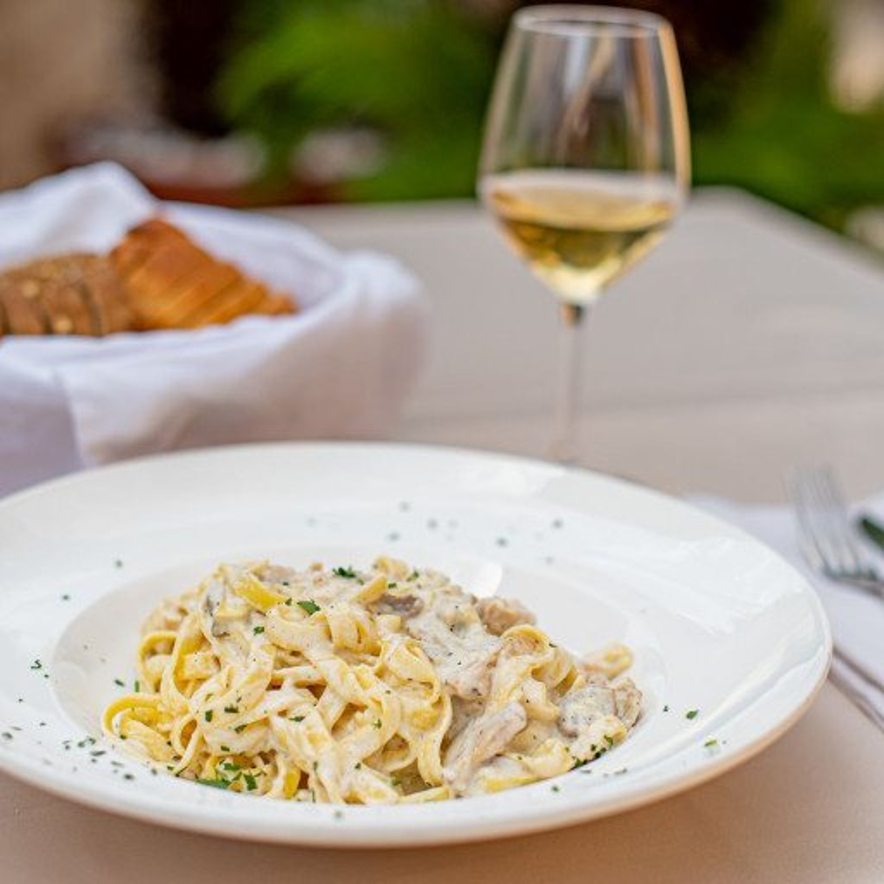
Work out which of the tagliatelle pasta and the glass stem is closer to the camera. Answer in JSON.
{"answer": "tagliatelle pasta"}

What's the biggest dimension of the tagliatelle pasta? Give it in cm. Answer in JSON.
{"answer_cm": 16.2}

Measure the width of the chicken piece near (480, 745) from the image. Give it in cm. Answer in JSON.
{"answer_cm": 1.2}

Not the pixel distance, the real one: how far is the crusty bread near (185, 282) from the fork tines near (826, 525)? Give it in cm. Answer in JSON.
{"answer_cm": 29.0}

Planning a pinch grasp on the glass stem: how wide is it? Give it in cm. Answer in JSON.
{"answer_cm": 0.9}

